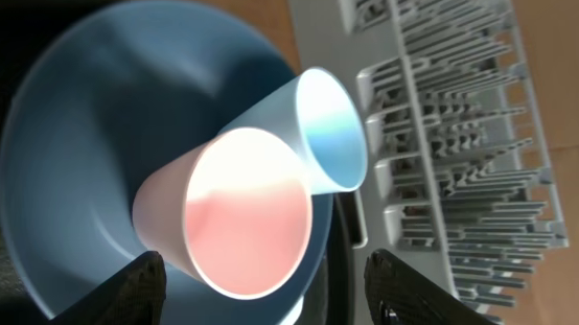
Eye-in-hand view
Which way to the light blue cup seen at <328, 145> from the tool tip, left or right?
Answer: right
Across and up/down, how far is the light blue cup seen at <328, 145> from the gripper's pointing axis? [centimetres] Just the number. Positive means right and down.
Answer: 4.2, 2.7
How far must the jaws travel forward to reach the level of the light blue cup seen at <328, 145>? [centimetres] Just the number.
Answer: 13.7
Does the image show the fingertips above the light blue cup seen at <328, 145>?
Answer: no
